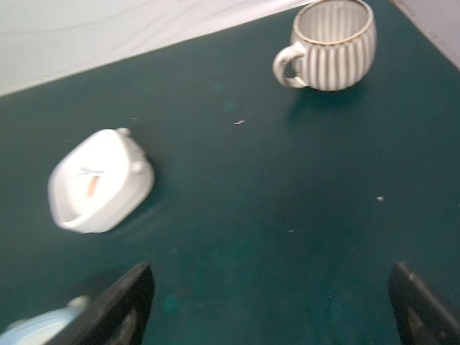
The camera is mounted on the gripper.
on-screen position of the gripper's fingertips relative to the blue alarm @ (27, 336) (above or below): above
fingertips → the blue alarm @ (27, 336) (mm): 239
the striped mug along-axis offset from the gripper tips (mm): 229
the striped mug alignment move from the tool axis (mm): right: 75 / up: 56
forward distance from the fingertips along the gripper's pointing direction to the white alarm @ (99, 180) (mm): 162
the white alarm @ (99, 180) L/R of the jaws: left
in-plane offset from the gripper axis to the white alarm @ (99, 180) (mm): left: 189 / down: 72
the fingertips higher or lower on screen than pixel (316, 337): higher
